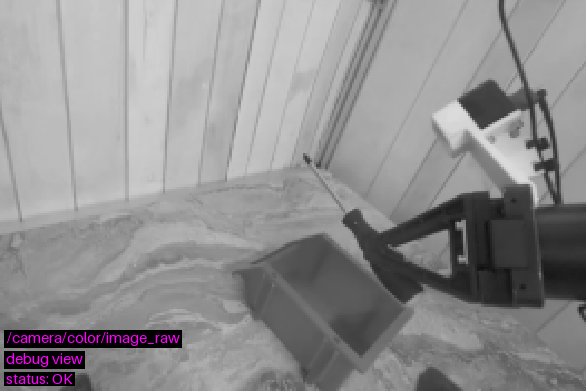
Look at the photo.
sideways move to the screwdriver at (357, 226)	right by 8 cm
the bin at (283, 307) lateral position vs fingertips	right by 3 cm
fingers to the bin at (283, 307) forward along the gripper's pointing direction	21 cm
